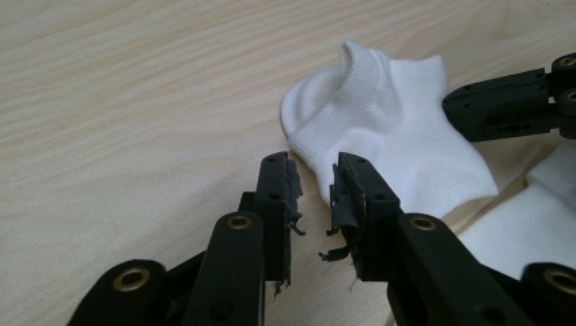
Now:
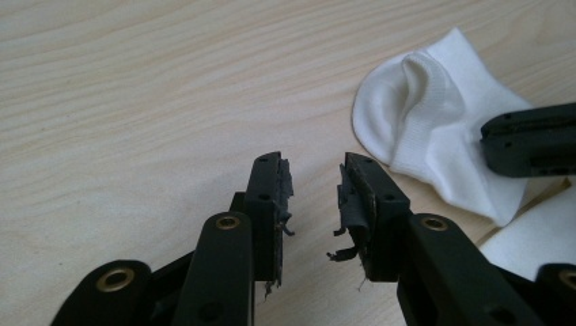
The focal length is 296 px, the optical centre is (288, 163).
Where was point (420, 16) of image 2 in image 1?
[377, 14]
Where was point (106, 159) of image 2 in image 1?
[26, 184]
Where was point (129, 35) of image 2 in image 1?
[59, 46]
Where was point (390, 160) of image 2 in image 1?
hidden
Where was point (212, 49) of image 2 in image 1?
[152, 57]
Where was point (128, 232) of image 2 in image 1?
[48, 266]
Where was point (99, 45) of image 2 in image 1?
[23, 57]
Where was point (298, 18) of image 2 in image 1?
[247, 20]
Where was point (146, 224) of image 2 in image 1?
[70, 255]
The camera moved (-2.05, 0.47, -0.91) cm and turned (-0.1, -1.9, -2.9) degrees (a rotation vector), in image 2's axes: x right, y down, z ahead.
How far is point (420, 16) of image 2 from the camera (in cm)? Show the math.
Same point in image 1: (377, 14)
Lens distortion: small
Corrected for the turn = (377, 14) rotated by (0.1, 1.9, 2.9) degrees = (395, 17)
Parallax in x = 395 - 420 = -25 px
Pixels from centre = 395 - 288 = 107 px
Depth = (focal length · move right - pixels from centre · move ahead) / parallax = (296 · (-2.05) - 107 · (-0.91)) / (-25) = (-606.8 - (-97.37)) / (-25) = -509.43 / (-25) = 20.4 cm
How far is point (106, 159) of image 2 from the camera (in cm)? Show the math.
Same point in image 1: (26, 184)
Lens distortion: small
Corrected for the turn = (26, 184) rotated by (0.1, 1.9, 2.9) degrees = (42, 170)
Parallax in x = 42 - 106 = -64 px
Pixels from centre = 42 - 288 = -246 px
Depth = (focal length · move right - pixels from centre · move ahead) / parallax = (296 · (-2.05) - (-246) · (-0.91)) / (-64) = (-606.8 - 223.86) / (-64) = -830.66 / (-64) = 13.0 cm
